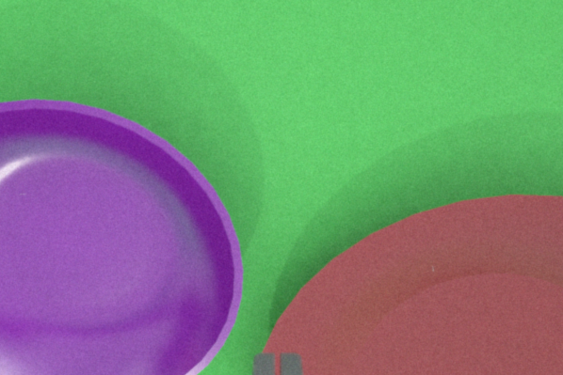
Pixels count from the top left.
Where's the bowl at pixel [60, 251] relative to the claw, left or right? The answer is left.
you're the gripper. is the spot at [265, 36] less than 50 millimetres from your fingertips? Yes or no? No.
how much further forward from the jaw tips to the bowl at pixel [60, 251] 11.1 centimetres more.
